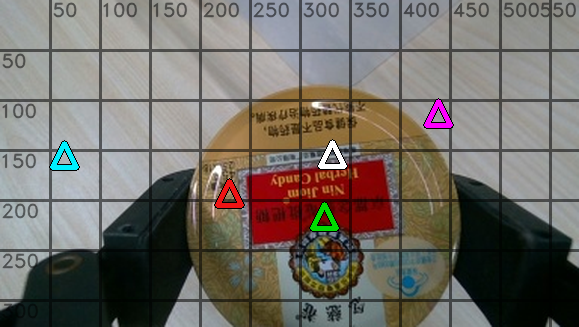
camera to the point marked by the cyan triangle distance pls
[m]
Approx. 0.200 m

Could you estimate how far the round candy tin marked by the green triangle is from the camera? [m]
Approx. 0.077 m

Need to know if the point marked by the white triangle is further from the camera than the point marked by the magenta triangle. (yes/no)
No

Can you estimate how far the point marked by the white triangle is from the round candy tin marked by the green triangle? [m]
Approx. 0.015 m

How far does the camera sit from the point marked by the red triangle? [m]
Approx. 0.078 m

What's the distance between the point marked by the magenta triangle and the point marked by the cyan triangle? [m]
Approx. 0.243 m

